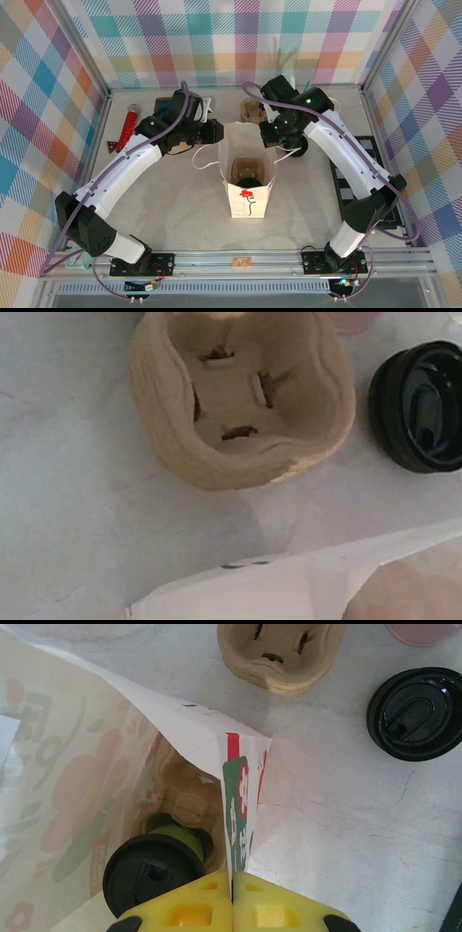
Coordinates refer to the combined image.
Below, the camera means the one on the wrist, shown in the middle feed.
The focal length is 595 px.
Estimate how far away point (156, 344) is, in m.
0.277
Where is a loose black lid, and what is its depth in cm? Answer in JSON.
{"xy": [429, 405], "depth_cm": 42.6}
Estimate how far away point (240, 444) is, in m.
0.312
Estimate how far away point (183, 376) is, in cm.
28.3
